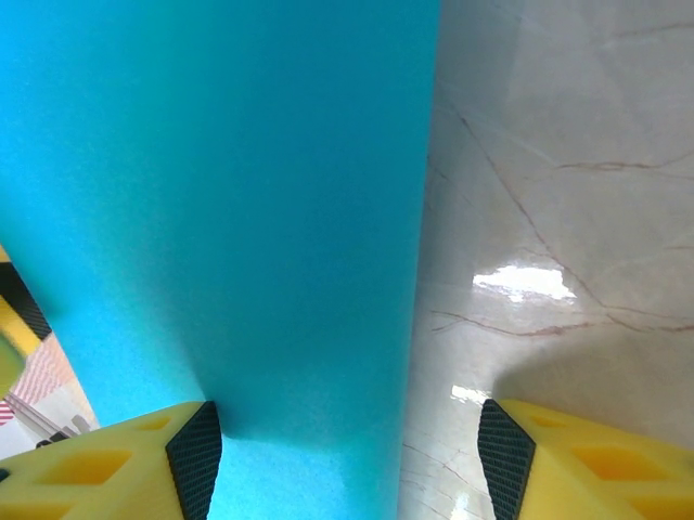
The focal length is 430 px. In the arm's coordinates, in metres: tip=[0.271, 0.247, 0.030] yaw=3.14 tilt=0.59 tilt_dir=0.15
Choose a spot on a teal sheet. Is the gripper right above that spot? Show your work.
Teal sheet: pixel (213, 159)
Going straight down, the gripper lands at: (348, 422)
Error right in the image ≈ -0.016 m
Error up in the image ≈ 0.059 m
Image right, in the arm's axes = (cos(yaw), sin(yaw)) = (cos(3.14), sin(3.14)) = (-1.000, 0.002)
Image up, in the arm's axes = (-sin(yaw), cos(yaw)) = (-0.002, -1.000)
Move = error right * image right + error up * image up = -0.016 * (-1.000, 0.002) + 0.059 * (-0.002, -1.000) = (0.016, -0.059) m
Goal = tip + move = (0.271, 0.247) + (0.016, -0.059) = (0.287, 0.188) m
Length of the move = sqrt(0.016^2 + (-0.059)^2) = 0.061 m
Lined up (within 0.02 m)? 0.061 >= 0.02, so no
